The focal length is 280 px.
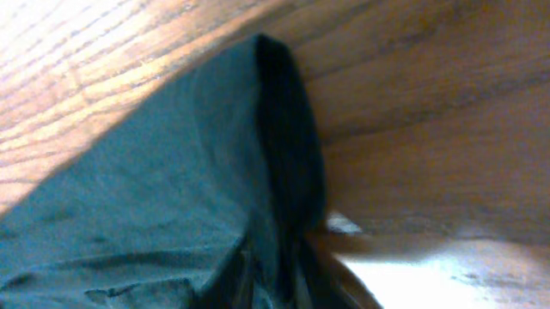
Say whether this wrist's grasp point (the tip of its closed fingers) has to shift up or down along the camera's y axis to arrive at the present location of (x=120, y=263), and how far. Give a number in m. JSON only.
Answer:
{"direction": "down", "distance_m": 0.024}

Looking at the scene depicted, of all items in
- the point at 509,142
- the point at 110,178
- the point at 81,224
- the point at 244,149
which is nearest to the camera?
the point at 509,142

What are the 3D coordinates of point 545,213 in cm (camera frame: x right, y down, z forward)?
(6.1, 1.4, 6.2)

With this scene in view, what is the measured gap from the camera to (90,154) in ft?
0.425

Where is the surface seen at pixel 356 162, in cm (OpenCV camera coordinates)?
(2.3, 0.3, 7.7)

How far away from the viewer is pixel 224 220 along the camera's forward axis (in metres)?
0.102

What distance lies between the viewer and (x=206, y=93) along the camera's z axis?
9.0 cm

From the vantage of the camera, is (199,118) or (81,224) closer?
(199,118)

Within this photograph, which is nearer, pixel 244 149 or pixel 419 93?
pixel 419 93

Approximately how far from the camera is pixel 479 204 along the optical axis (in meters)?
0.067

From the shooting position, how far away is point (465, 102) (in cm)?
6.2

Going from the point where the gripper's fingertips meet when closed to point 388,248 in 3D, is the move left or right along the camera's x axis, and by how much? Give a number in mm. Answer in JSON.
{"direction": "right", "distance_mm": 34}

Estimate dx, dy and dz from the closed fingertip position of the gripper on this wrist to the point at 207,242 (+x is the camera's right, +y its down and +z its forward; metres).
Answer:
(-0.026, 0.001, 0.017)

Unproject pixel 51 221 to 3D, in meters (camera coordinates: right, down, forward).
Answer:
(-0.134, 0.042, 0.168)

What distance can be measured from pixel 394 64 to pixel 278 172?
4.3 cm

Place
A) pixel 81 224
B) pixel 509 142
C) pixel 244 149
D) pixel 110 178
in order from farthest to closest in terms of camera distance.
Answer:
pixel 81 224, pixel 110 178, pixel 244 149, pixel 509 142

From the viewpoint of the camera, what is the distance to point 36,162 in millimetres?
157

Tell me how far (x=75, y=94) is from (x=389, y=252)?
138mm

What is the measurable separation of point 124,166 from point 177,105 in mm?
44

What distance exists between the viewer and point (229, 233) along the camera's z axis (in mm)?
104

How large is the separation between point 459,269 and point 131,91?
0.122 metres

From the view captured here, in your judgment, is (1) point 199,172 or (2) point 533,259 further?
(1) point 199,172

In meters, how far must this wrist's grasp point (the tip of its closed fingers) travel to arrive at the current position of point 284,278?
0.009

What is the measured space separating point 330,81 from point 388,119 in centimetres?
1.8

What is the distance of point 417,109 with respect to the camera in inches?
2.61

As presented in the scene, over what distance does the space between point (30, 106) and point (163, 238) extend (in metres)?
0.097

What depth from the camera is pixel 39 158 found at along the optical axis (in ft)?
0.505
